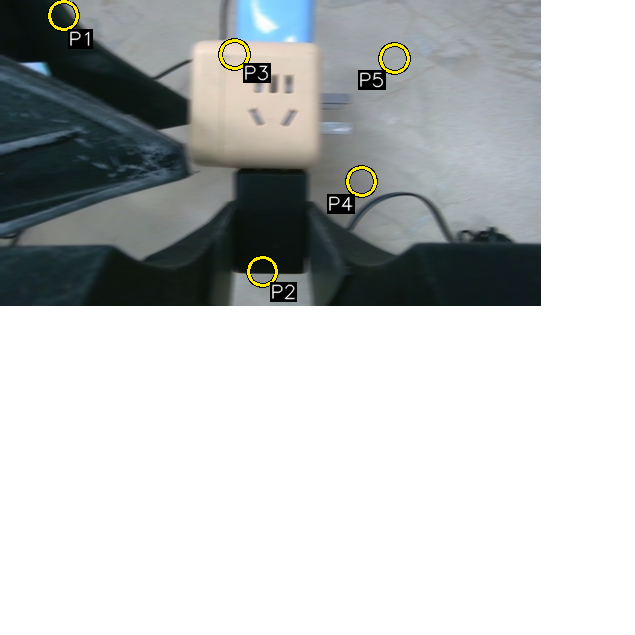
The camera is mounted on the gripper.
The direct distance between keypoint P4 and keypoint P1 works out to 21 cm.
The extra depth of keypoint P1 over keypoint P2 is 2 cm.
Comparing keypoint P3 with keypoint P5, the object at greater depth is keypoint P5.
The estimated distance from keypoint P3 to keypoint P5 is 15 cm.
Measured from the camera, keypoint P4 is 20 cm away.
